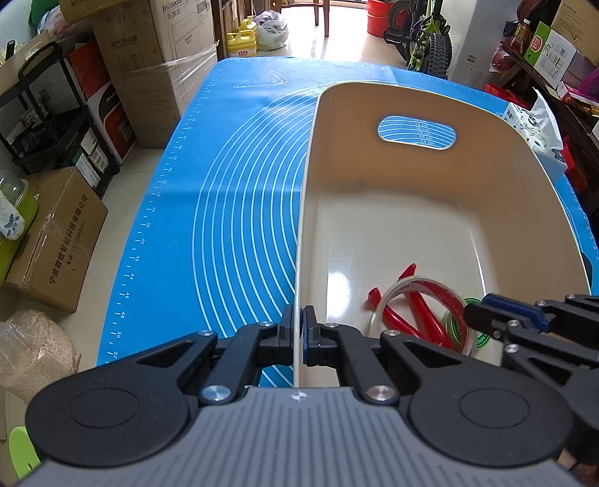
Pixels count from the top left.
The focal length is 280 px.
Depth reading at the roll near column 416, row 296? ~22.0 cm
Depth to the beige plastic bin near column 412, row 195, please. ~28.3 cm
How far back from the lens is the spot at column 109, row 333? ~20.8 cm
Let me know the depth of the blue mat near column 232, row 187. ~28.9 cm
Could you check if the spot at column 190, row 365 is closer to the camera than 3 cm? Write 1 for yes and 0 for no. 0
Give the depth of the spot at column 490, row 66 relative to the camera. ~92.2 cm
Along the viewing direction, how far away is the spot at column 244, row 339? ~9.0 cm
